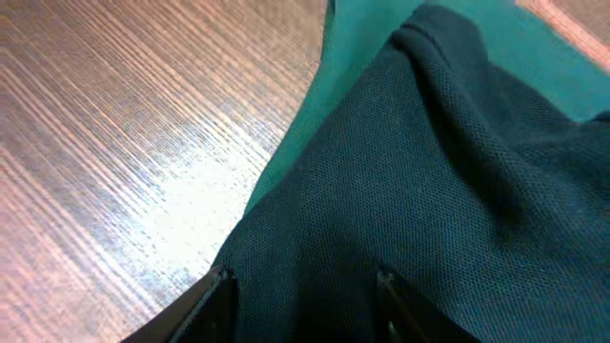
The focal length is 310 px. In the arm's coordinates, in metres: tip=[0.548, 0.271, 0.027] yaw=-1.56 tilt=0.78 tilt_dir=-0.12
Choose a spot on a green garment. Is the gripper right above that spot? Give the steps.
Green garment: pixel (353, 76)
Spot straight below the gripper: (297, 280)
Gap right in the image ≈ 0.026 m
Gap up in the image ≈ 0.093 m
Image right, in the arm's axes = (cos(yaw), sin(yaw)) = (cos(-1.56), sin(-1.56)) = (0.011, -1.000)
Image up, in the arm's axes = (-sin(yaw), cos(yaw)) = (1.000, 0.011)
Move = gap right * image right + gap up * image up = 0.026 * (0.011, -1.000) + 0.093 * (1.000, 0.011) = (0.093, -0.025) m
Goal = tip + move = (0.548, 0.271) + (0.093, -0.025) = (0.641, 0.246) m
Length of the move = sqrt(0.093^2 + (-0.025)^2) = 0.096 m
Lined up (within 0.02 m)? 0.096 >= 0.02, so no
